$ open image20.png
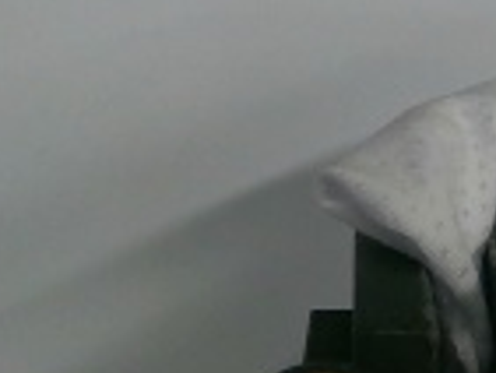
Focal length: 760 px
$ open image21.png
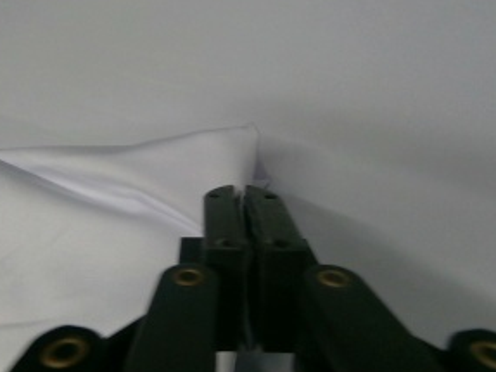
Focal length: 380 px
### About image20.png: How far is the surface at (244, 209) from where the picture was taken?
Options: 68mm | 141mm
141mm

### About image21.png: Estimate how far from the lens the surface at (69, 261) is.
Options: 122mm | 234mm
122mm

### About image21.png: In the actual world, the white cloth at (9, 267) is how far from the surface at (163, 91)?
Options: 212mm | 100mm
100mm

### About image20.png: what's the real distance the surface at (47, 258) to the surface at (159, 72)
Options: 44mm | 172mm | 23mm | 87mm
44mm

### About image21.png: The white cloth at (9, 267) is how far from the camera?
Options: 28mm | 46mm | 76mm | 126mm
126mm

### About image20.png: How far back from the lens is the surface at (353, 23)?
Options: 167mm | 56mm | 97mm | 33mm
167mm

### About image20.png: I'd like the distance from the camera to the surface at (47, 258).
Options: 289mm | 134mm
134mm

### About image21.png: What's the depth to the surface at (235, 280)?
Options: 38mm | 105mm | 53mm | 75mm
75mm

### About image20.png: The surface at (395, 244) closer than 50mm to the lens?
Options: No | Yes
No

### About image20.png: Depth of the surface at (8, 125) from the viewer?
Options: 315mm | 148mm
148mm

